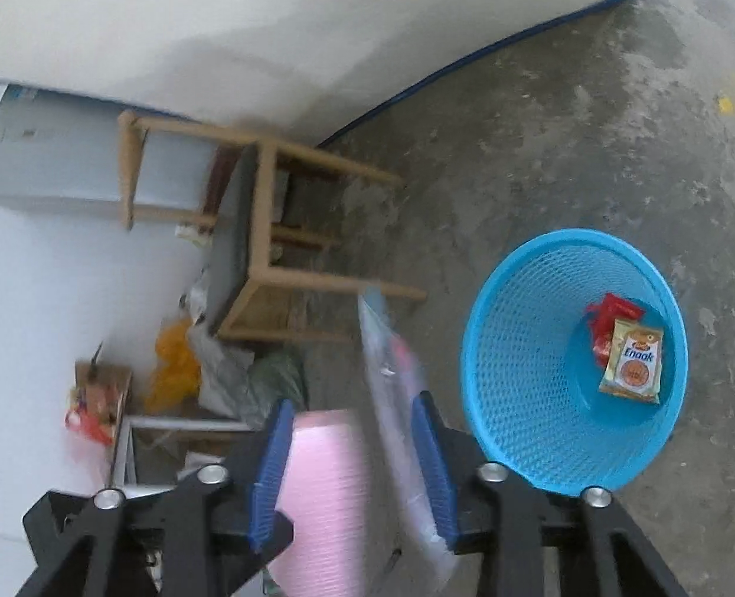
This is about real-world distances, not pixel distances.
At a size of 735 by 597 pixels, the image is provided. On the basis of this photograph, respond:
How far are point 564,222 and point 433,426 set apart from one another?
52.6 centimetres

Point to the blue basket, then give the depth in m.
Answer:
(525, 376), 0.404 m

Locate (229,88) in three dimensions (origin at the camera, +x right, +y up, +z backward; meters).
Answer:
(-0.439, 0.695, -0.987)

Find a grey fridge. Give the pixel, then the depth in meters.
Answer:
(58, 163), 1.067 meters

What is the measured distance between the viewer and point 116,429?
1095 millimetres

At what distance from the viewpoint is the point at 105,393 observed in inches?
58.77

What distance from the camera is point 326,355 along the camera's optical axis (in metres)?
1.16

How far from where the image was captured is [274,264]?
64.41 inches

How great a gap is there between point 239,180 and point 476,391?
1.899 feet

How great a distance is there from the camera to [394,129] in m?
0.95

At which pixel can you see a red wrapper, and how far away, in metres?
(604,320), 0.392 metres

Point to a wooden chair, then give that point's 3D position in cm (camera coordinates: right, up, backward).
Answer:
(259, 240), at (-18.5, 10.1, -60.2)

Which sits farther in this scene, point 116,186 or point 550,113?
point 116,186

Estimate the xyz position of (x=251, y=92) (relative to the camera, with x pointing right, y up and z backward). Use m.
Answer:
(-0.366, 0.678, -1.006)

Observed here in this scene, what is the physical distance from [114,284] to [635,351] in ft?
7.58

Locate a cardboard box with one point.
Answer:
[100,394]

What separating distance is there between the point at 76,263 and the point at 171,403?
3.416ft

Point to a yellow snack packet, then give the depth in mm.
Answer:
[634, 361], 333 mm

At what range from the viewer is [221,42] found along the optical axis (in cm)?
72.8

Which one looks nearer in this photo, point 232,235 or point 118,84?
point 232,235

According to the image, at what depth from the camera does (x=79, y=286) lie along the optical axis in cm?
165.3

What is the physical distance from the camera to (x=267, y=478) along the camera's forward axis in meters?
0.08

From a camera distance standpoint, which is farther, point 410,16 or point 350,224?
point 350,224
